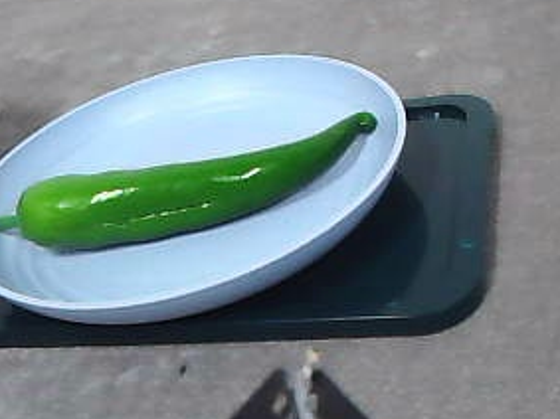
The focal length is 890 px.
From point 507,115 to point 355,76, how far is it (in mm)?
74

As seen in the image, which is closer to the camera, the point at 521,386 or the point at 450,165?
the point at 521,386

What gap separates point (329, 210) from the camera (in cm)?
37.3

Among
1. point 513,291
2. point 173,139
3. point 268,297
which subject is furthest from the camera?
point 173,139

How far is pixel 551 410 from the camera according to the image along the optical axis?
27.1 cm

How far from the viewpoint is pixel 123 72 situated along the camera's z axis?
576 mm

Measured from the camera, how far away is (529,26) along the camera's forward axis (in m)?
0.492

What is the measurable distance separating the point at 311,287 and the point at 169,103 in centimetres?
16.2

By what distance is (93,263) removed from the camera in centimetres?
38.3

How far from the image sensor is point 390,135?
37.9 centimetres

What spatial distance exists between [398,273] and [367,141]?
82 mm

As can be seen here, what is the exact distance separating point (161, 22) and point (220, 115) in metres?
0.205

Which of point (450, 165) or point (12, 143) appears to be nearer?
point (450, 165)

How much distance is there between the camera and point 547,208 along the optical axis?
13.94 inches

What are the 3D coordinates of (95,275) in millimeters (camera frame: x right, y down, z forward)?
(-77, 28, 375)

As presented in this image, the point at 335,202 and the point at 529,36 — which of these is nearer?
the point at 335,202

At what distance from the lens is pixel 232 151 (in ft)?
1.407

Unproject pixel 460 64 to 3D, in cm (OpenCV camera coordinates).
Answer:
(9.6, -7.8, 47.4)

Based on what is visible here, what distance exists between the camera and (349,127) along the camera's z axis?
1.298ft

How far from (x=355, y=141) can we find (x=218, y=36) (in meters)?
0.219

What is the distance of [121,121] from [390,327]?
204mm

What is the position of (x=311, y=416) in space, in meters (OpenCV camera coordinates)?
(0.004, 0.026, 0.111)

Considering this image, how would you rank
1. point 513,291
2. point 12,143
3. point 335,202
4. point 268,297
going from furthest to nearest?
point 12,143
point 335,202
point 268,297
point 513,291
